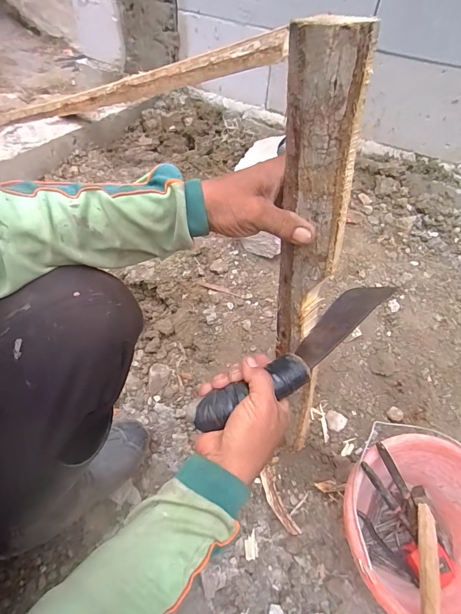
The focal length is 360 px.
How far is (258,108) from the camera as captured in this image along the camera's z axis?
1.12 meters

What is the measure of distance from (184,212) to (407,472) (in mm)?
596

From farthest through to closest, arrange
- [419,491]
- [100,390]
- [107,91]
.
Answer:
1. [107,91]
2. [419,491]
3. [100,390]

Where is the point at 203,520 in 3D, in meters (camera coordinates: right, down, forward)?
(-0.022, 0.178, 0.302)

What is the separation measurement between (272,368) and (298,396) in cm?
18.8

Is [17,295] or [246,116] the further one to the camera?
[246,116]

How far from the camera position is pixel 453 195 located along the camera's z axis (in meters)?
0.93

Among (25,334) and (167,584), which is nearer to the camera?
(167,584)

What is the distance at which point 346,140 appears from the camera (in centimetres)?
28.2

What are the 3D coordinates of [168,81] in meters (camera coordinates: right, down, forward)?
(-0.122, -0.449, 0.719)

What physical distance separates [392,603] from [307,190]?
20.20 inches

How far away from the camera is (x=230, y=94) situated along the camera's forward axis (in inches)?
45.29

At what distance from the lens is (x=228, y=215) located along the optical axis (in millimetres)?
341

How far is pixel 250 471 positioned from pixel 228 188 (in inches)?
10.28

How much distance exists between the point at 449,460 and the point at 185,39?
1296 mm

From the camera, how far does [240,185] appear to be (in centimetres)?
34.0

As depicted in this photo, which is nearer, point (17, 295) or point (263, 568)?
point (17, 295)

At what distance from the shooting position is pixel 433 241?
0.88 m

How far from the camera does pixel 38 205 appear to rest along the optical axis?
12.18 inches

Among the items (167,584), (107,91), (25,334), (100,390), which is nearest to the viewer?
(167,584)

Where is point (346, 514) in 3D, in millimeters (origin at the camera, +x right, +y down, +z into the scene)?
(163, 290, 506)

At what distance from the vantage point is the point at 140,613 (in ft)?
0.86

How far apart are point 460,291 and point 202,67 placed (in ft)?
2.29
